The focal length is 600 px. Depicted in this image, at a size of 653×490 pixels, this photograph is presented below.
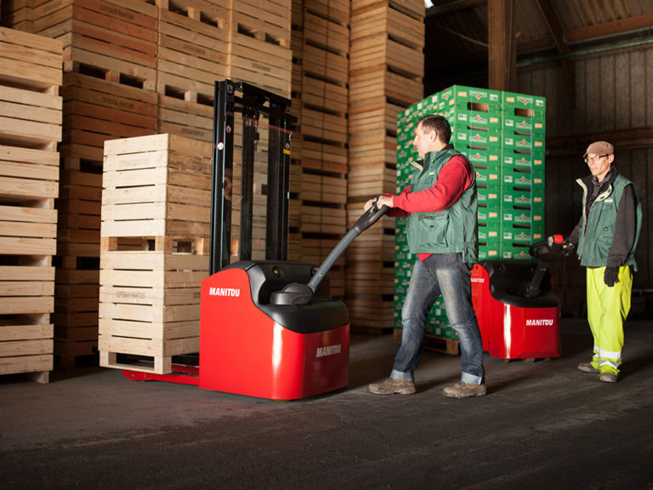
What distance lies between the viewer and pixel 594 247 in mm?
5195

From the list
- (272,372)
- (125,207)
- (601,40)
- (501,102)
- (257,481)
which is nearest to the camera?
(257,481)

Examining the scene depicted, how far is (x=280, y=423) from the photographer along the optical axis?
11.8 feet

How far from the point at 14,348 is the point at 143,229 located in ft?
4.36

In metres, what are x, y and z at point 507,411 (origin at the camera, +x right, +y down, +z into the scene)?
(1.21, 1.11, 3.99)

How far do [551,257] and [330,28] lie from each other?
5141 millimetres

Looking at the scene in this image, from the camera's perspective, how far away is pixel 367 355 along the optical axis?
657cm

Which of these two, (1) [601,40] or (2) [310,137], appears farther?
(1) [601,40]

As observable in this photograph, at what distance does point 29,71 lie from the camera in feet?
15.6

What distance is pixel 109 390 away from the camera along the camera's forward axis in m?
4.54

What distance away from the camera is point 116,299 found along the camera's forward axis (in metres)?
4.91

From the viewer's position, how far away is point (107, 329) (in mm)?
4938

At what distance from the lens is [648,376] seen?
5.37m

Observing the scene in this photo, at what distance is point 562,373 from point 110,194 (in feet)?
14.2

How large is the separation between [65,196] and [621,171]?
12.3 m

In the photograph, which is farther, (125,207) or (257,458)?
(125,207)

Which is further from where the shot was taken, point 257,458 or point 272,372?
point 272,372

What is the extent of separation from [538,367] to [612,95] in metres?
10.6

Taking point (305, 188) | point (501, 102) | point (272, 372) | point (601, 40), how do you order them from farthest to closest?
1. point (601, 40)
2. point (305, 188)
3. point (501, 102)
4. point (272, 372)

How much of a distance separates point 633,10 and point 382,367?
11.8m

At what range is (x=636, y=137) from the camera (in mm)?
13445

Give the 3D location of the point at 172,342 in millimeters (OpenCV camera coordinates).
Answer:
(-1211, 764, 4680)

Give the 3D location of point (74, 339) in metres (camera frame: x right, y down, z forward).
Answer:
(-2.34, 0.87, 5.54)
